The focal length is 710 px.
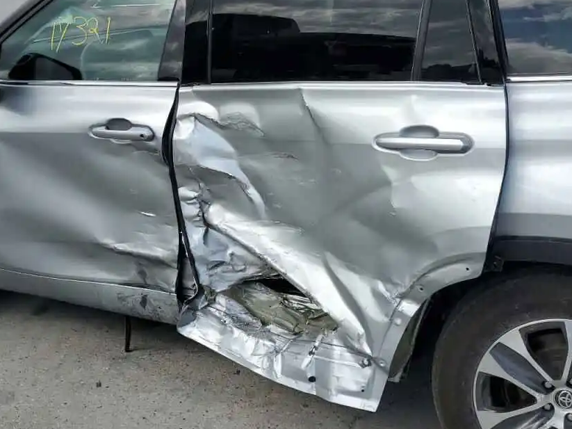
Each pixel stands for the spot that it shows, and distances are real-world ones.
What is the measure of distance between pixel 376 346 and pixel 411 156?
27.1 inches

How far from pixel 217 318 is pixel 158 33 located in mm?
1216

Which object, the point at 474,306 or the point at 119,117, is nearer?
the point at 474,306

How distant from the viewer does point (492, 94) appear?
2.26m

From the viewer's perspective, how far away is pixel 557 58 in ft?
7.41

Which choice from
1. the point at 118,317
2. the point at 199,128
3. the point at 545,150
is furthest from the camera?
the point at 118,317

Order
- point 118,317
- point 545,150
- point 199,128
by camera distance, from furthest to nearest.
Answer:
point 118,317 → point 199,128 → point 545,150

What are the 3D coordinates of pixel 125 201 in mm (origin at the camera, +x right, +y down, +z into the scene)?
(-669, -53, 2929)

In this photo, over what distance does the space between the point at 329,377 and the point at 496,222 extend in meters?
0.86

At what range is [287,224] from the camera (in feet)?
8.72

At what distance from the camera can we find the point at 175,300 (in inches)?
118

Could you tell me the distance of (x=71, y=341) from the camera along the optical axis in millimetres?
3578

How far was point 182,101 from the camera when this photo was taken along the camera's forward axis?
2753 mm

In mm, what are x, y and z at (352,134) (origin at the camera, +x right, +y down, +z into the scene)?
(228, -277, 2433)

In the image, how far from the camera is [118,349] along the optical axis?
11.5ft

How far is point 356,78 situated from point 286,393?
4.79 feet

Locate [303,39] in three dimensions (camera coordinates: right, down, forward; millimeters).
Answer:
(64, -646, 2586)

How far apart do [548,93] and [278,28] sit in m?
1.00

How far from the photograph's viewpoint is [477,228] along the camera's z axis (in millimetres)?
2231

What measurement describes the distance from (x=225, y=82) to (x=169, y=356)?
1436mm

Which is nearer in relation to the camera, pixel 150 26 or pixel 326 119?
pixel 326 119

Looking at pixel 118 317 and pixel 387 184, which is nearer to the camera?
pixel 387 184

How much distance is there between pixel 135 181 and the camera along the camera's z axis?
287 centimetres
